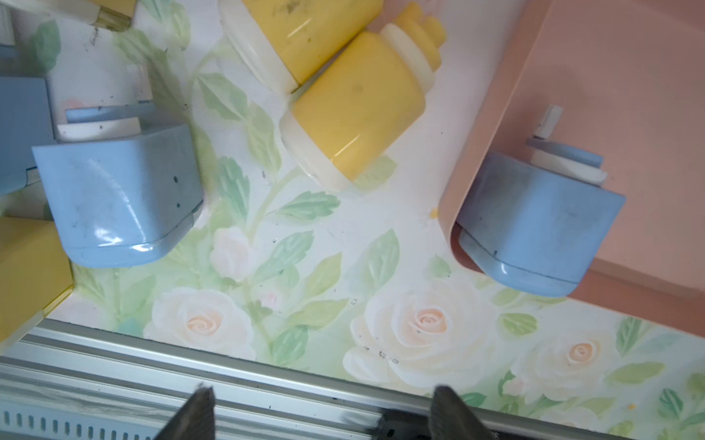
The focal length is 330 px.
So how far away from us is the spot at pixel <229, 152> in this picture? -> ~0.223m
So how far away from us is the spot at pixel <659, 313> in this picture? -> ~0.281m
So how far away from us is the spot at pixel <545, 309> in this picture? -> ~0.304m
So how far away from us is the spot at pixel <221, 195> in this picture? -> ~0.233m
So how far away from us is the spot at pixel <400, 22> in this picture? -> ~0.147m
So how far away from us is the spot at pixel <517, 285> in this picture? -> ~0.192m
